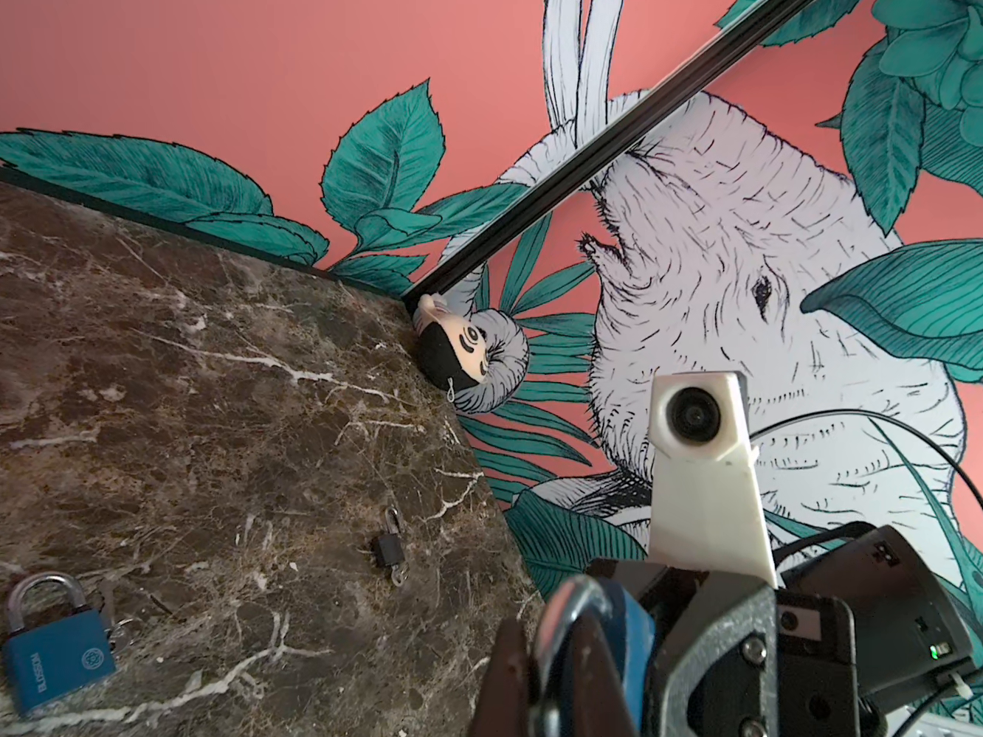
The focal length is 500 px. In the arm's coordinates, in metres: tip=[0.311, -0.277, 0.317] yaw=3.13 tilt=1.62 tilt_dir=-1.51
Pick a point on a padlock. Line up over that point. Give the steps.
Padlock: pixel (54, 657)
Spot straight below the gripper: below the picture
Offset right in the picture ≈ -0.040 m
Offset up in the picture ≈ 0.116 m
Picture right, in the arm's axes = (cos(yaw), sin(yaw)) = (cos(3.13), sin(3.13)) = (-1.000, 0.012)
Picture up, in the arm's axes = (-sin(yaw), cos(yaw)) = (-0.012, -1.000)
Move = offset right · picture right + offset up · picture up = -0.040 · (-1.000, 0.012) + 0.116 · (-0.012, -1.000) = (0.039, -0.116) m
Goal = tip + move = (0.311, -0.277) + (0.039, -0.116) = (0.350, -0.393) m
Distance to move = √(0.039² + (-0.116)²) = 0.122 m
Lined up already (within 0.02 m)? 0.122 ≥ 0.02, so no
